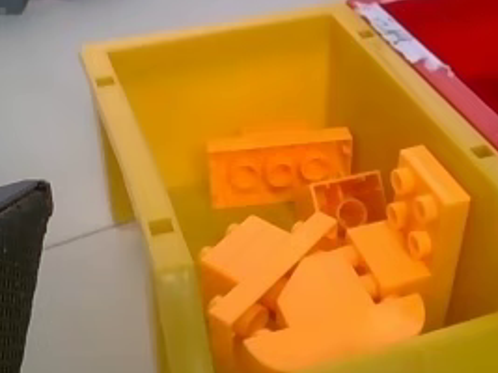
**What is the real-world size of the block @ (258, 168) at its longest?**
6.3 centimeters, roughly.

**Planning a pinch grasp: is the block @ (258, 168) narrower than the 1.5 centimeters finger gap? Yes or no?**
No.

